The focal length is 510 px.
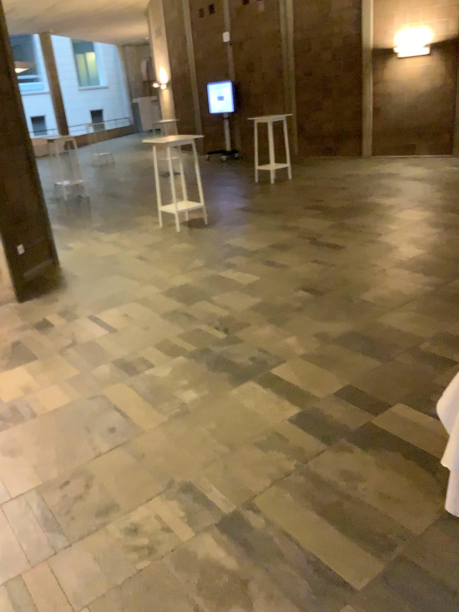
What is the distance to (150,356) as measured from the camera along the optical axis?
3.56m

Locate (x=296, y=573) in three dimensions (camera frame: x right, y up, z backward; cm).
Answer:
(25, -100, -187)

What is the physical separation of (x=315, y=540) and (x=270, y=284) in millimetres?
2855

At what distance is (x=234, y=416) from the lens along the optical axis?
283 cm

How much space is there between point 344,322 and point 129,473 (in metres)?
1.98

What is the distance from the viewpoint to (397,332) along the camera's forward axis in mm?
3555

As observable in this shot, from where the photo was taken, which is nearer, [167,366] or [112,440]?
[112,440]

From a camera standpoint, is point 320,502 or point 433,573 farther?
point 320,502

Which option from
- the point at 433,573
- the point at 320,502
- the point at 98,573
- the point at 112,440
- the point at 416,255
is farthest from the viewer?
the point at 416,255

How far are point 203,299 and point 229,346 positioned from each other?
0.95 metres

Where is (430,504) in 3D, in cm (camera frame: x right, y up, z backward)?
(83, -84, -211)

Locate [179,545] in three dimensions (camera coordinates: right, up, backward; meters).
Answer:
(-0.20, -0.98, -2.04)

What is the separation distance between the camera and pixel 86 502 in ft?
7.56

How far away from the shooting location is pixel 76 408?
119 inches

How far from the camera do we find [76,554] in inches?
80.4

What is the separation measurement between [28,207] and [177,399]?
2901 millimetres

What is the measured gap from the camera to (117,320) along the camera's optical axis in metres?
4.19

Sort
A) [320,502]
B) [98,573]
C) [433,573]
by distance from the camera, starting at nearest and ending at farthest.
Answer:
[433,573] < [98,573] < [320,502]

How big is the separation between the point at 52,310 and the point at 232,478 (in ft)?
9.12

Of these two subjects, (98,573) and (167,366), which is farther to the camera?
(167,366)

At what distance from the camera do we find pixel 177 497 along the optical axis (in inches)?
89.8

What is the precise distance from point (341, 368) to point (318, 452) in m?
0.82

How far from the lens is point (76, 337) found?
3979 mm
